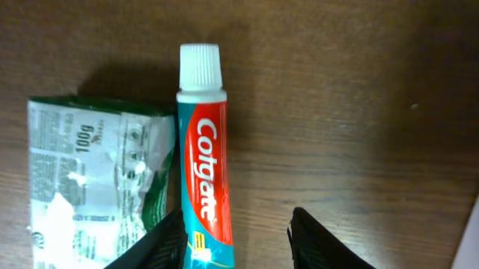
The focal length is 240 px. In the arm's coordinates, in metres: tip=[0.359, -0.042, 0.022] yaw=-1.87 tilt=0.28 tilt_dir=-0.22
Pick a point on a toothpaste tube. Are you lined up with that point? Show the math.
Toothpaste tube: pixel (203, 150)
Where the gripper would land: (239, 188)
Offset right in the picture ~ -0.014 m
Offset up in the picture ~ 0.026 m
Picture right, in the arm's axes = (cos(yaw), sin(yaw)) = (cos(-1.87), sin(-1.87)) = (-0.295, -0.956)
Picture up, in the arm's axes = (-sin(yaw), cos(yaw)) = (0.956, -0.295)
Move = offset right * picture right + offset up * picture up = -0.014 * (-0.295, -0.956) + 0.026 * (0.956, -0.295) = (0.029, 0.006) m
New position = tip + move = (0.359, -0.042) + (0.029, 0.006) = (0.388, -0.036) m
Length of the move = sqrt(0.029**2 + 0.006**2) = 0.030 m
Lined up (within 0.02 m)? 0.030 >= 0.02, so no
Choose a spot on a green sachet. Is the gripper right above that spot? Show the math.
Green sachet: pixel (98, 179)
Where the gripper would land: (239, 188)
Offset right in the picture ~ -0.055 m
Offset up in the picture ~ 0.015 m
Picture right, in the arm's axes = (cos(yaw), sin(yaw)) = (cos(-1.87), sin(-1.87)) = (-0.295, -0.956)
Picture up, in the arm's axes = (-sin(yaw), cos(yaw)) = (0.956, -0.295)
Move = offset right * picture right + offset up * picture up = -0.055 * (-0.295, -0.956) + 0.015 * (0.956, -0.295) = (0.031, 0.048) m
New position = tip + move = (0.359, -0.042) + (0.031, 0.048) = (0.390, 0.006) m
Length of the move = sqrt(0.031**2 + 0.048**2) = 0.057 m
Lined up (within 0.02 m)? 0.057 >= 0.02, so no
